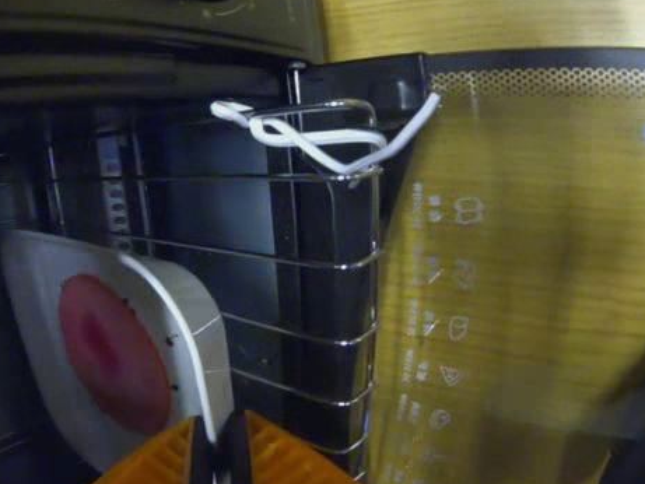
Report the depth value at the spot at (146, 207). 17.7 centimeters.
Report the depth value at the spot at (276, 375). 16.8 centimeters.
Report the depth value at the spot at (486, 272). 15.9 centimeters.
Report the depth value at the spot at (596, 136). 13.4 centimeters.
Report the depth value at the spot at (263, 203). 15.1 centimeters.
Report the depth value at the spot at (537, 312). 15.4 centimeters.
